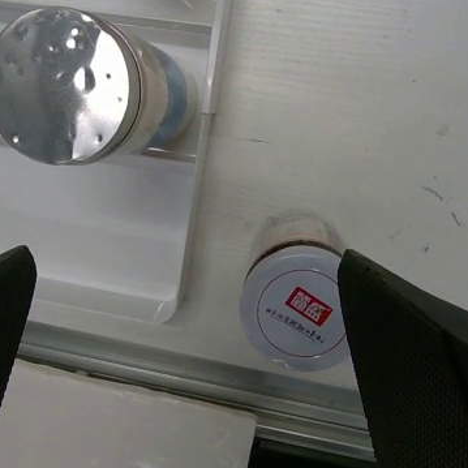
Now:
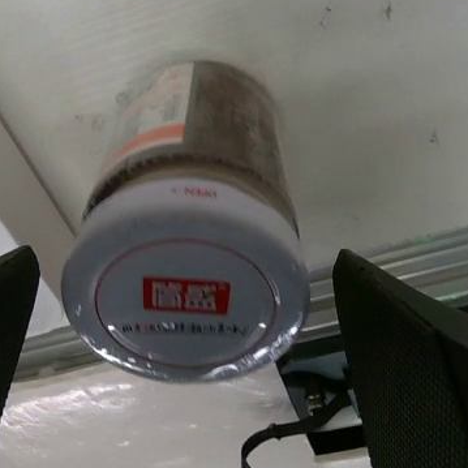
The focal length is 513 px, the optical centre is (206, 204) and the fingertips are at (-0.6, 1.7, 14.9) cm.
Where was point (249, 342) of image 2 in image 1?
[319, 351]
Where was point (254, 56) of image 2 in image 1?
[351, 235]
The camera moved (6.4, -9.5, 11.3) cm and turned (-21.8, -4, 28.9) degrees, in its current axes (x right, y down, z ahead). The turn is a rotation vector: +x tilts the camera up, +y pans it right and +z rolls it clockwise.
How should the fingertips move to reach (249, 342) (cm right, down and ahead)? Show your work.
Same point in image 1: (319, 351)
Lens distortion: small
Without the rotation = (319, 351) rotated by (21.8, 4, -28.9) degrees = (363, 79)
Parallax in y = 79 - 342 = -263 px
Pixels from centre = 79 - 204 = -125 px
Depth = (focal length * move down - pixels from centre * move ahead) / parallax = (513 * (-9.5) - (-125) * 11.3) / (-263) = (-4873.5 - (-1412.5)) / (-263) = -3461 / (-263) = 13.2 cm
Right of the camera = (x - centre x) * depth / focal length = (249 - 206) * 13.2 / 513 = 1.1 cm
Down from the camera = (y - centre y) * depth / focal length = (342 - 204) * 13.2 / 513 = 3.6 cm
Offset = (right, down, depth) - fingertips = (1.1, 3.6, 13.2) - (-0.6, 1.7, 14.9) = (1.7, 1.9, -1.7) cm
Between the fingers? maybe
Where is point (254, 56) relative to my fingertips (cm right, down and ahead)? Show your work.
Same point in image 1: (351, 235)
Lens distortion: small
Without the rotation = (351, 235) rotated by (21.8, 4, -28.9) degrees = (347, -53)
Parallax in y = -53 - 56 = -109 px
Pixels from centre = -53 - 204 = -257 px
Depth = (focal length * move down - pixels from centre * move ahead) / parallax = (513 * (-9.5) - (-257) * 11.3) / (-109) = (-4873.5 - (-2904.1)) / (-109) = -1969.4 / (-109) = 18.1 cm
Right of the camera = (x - centre x) * depth / focal length = (254 - 206) * 18.1 / 513 = 1.7 cm
Down from the camera = (y - centre y) * depth / focal length = (56 - 204) * 18.1 / 513 = -5.2 cm
Offset = (right, down, depth) - fingertips = (1.7, -5.2, 18.1) - (-0.6, 1.7, 14.9) = (2.3, -6.9, 3.2) cm
Between the fingers? no
